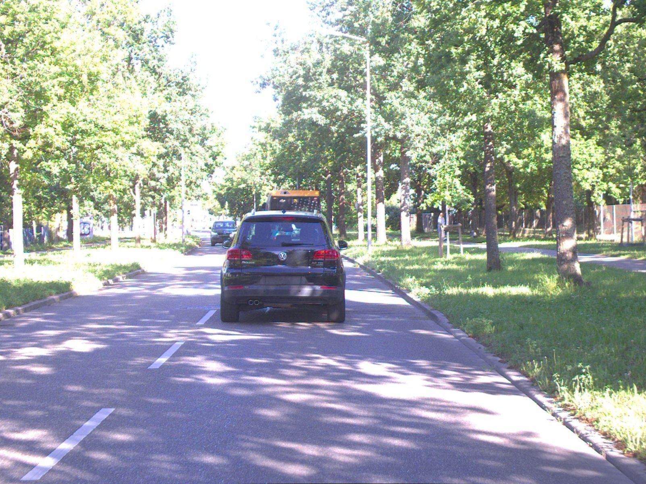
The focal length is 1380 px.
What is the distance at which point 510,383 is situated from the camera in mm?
12981

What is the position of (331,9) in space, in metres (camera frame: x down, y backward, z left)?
(-9.53, -57.10, -0.34)

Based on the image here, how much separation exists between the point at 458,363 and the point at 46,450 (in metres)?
6.48

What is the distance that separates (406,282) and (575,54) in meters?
8.80

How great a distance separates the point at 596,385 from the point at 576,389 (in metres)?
0.18

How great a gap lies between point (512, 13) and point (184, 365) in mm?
11290

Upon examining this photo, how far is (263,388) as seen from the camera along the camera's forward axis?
40.7 ft

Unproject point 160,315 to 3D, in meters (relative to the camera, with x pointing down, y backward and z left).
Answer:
(1.16, -22.02, 2.58)

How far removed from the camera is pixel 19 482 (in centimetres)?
812

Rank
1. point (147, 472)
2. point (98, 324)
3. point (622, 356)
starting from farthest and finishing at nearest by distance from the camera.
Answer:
point (98, 324) > point (622, 356) > point (147, 472)

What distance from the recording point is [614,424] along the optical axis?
9648 mm

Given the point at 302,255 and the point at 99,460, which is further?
the point at 302,255

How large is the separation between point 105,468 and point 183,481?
673 mm

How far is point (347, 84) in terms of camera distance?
60.5 meters

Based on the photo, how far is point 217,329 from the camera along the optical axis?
1900cm

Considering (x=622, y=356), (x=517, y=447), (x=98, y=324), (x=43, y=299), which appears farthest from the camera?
(x=43, y=299)

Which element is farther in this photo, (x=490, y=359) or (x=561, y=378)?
(x=490, y=359)

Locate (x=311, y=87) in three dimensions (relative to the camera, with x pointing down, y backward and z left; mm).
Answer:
(-6078, -54690, 461)

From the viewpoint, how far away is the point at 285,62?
57.0 m

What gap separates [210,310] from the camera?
74.7 feet

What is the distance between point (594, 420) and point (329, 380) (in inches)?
138

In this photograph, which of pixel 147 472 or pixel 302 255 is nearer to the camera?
pixel 147 472

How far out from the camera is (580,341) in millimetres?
15052
